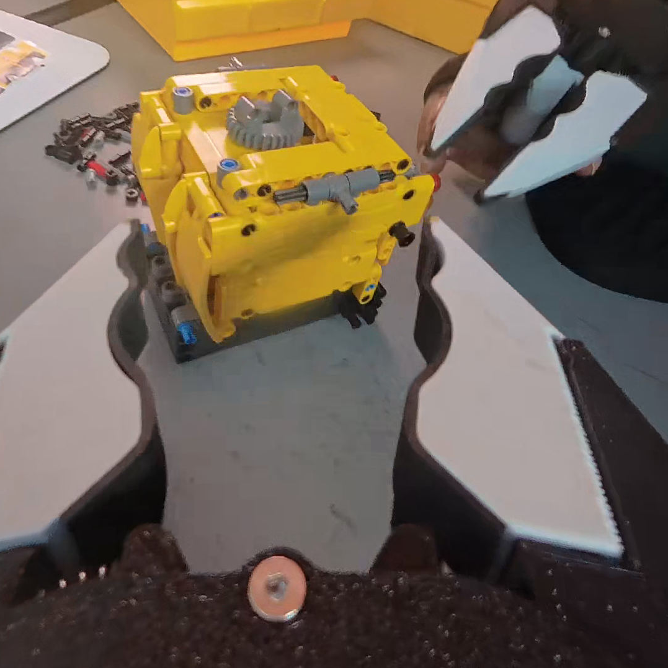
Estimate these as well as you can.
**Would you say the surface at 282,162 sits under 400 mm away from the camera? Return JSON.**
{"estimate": true}

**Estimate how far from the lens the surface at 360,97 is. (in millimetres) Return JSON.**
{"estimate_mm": 405}

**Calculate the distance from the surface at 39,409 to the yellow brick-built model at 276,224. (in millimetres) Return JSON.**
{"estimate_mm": 99}

